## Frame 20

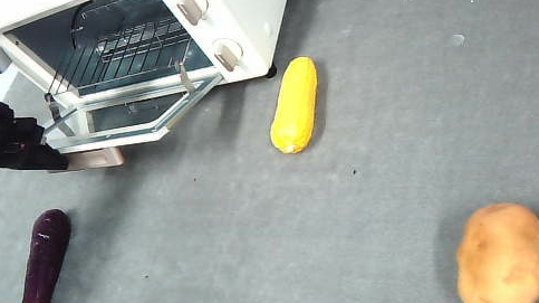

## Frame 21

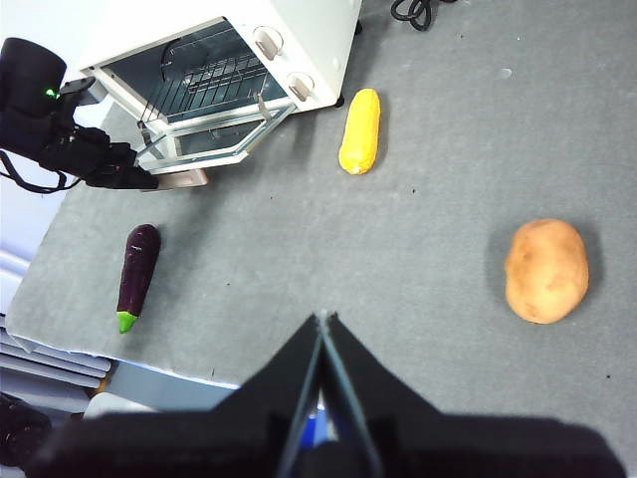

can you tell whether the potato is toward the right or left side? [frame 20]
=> right
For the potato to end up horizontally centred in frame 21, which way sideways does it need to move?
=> left
